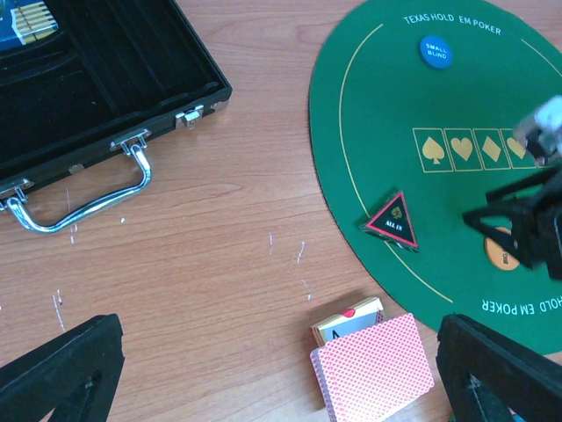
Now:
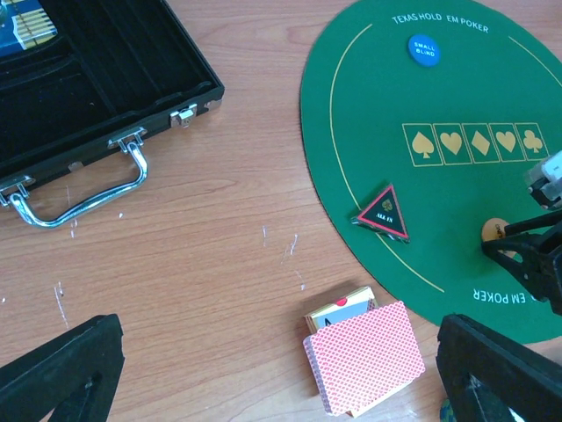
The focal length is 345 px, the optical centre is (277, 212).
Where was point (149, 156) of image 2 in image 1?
[153, 159]
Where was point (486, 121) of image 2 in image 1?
[497, 127]
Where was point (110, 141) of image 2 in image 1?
[112, 144]
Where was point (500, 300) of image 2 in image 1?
[508, 311]
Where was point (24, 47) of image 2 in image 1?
[23, 42]
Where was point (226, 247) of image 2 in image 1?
[231, 254]
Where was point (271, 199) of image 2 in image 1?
[278, 204]
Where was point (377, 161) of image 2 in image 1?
[386, 166]
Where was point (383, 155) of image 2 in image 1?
[393, 160]
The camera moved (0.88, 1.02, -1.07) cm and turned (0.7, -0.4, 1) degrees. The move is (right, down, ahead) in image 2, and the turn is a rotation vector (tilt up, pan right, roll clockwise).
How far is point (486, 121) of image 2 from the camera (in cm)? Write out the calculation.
In image 1: (497, 127)
Lens distortion: small
Without the rotation = (497, 127) rotated by (-0.7, 0.4, -1) degrees = (498, 127)
Disparity in x = 498 − 486 = 12 px
Pixels from centre = 498 − 277 = 221 px
Depth = (focal length × move right − pixels from centre × move ahead) / disparity = (345 × 0.88 − 221 × (-1.07)) / 12 = (303.6 − (-236.47)) / 12 = 540.07 / 12 = 45.0 cm
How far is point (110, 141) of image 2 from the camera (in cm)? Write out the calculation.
In image 1: (112, 144)
Lens distortion: small
Without the rotation = (112, 144) rotated by (-0.7, 0.4, -1) degrees = (114, 151)
Disparity in y = 151 − 141 = 10 px
Pixels from centre = 151 − 212 = -61 px
Depth = (focal length × move down − pixels from centre × move ahead) / disparity = (345 × 1.02 − (-61) × (-1.07)) / 10 = (351.9 − 65.27) / 10 = 286.63 / 10 = 28.7 cm
